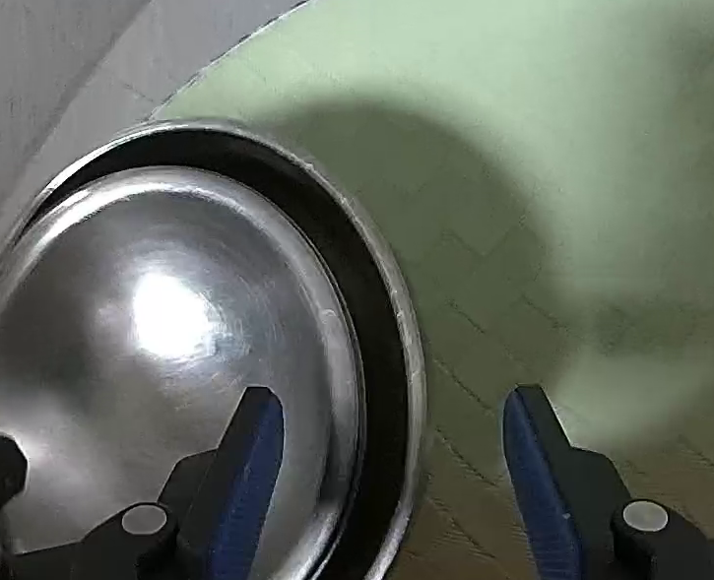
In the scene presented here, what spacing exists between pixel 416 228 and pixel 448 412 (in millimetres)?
64

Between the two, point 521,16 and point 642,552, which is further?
point 521,16

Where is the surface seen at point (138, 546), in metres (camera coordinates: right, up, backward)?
(-0.029, -0.034, -0.073)

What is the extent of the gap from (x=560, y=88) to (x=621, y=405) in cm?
11.0

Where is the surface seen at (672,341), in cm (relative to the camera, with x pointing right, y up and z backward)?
(9.8, -1.7, -17.2)

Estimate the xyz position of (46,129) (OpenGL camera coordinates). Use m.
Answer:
(-0.850, 0.426, -1.464)

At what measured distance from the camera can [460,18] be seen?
21.4 cm

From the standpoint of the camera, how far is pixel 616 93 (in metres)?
0.19

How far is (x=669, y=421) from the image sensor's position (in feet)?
0.55

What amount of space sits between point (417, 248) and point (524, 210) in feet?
0.13

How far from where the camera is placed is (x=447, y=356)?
19.6 cm

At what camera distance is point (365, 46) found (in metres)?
0.23

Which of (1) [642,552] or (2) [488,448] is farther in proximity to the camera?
(2) [488,448]

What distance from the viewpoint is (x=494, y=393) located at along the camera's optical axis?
0.617 feet

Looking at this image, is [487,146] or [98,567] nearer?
[98,567]

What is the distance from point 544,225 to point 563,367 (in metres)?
0.05

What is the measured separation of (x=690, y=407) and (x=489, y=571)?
80mm

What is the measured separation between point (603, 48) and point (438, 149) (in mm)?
71

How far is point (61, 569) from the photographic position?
7.4 centimetres

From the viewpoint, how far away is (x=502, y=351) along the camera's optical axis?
19.1 cm

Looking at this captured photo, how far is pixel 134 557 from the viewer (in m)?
0.07
